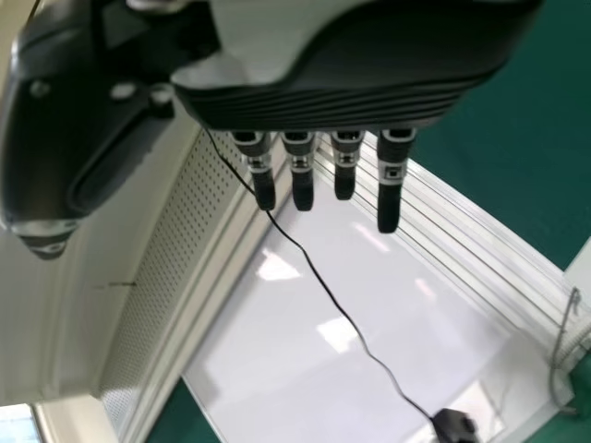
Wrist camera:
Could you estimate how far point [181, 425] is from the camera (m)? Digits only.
0.833

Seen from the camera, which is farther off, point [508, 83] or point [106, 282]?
point [106, 282]

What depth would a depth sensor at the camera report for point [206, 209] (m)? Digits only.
0.829

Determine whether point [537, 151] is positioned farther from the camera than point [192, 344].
no

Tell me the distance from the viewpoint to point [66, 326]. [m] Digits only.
0.890

